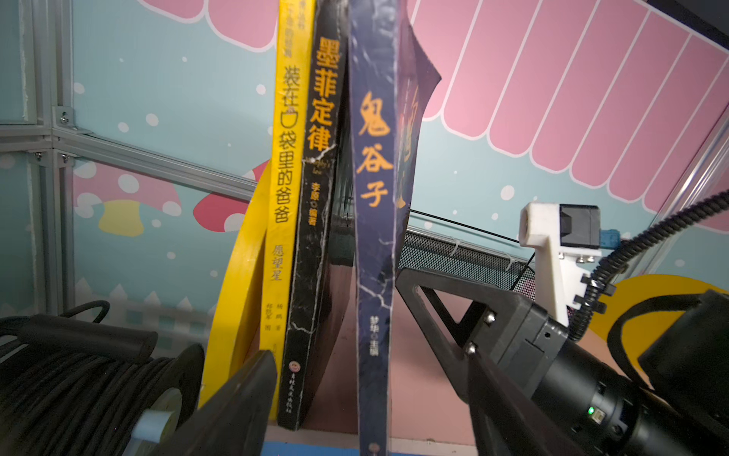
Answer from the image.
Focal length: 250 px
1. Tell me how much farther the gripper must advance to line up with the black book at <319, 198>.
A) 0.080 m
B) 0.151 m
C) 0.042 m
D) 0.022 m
C) 0.042 m
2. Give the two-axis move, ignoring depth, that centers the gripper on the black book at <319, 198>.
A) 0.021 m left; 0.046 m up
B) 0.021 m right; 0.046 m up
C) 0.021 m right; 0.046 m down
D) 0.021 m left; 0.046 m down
A) 0.021 m left; 0.046 m up
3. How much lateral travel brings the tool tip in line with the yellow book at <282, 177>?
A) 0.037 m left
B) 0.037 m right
A) 0.037 m left
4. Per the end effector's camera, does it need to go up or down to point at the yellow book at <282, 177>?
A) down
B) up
B) up
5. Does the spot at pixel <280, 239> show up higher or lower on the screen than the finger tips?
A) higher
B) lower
A) higher
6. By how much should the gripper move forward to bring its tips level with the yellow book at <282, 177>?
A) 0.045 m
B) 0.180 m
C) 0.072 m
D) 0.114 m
A) 0.045 m
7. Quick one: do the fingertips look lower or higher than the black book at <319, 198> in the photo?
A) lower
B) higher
A) lower
